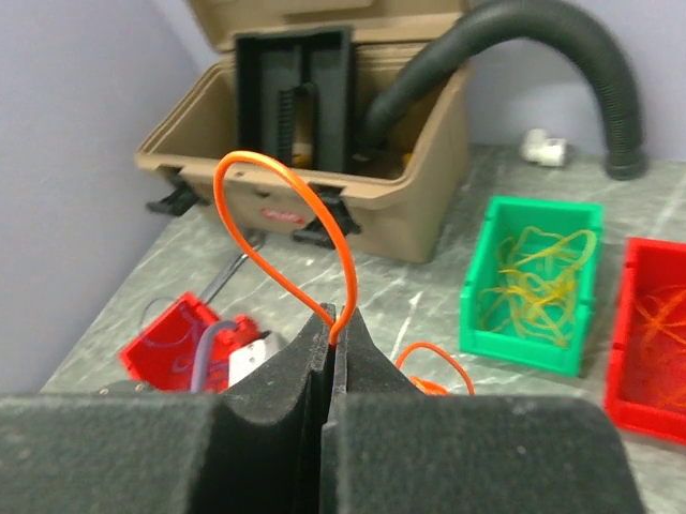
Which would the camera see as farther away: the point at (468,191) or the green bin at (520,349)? The point at (468,191).
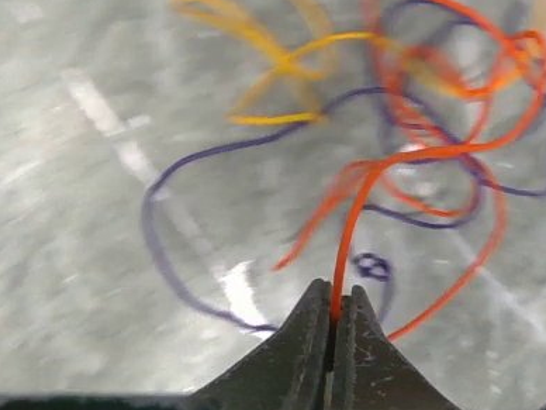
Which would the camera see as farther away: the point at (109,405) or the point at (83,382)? The point at (83,382).
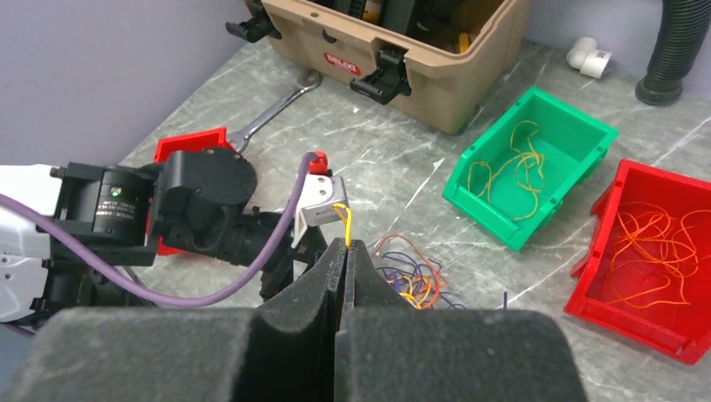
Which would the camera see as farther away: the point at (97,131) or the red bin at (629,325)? The point at (97,131).
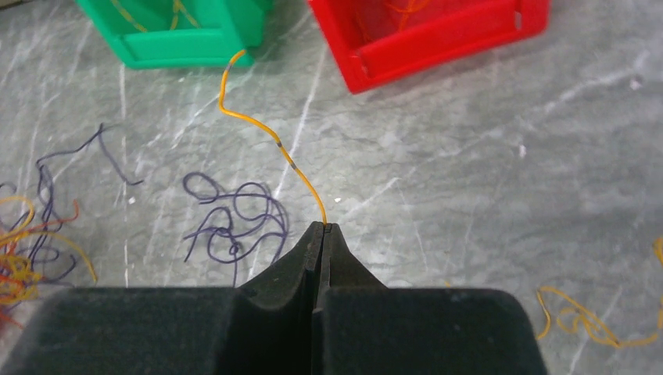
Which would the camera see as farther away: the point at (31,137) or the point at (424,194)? The point at (31,137).
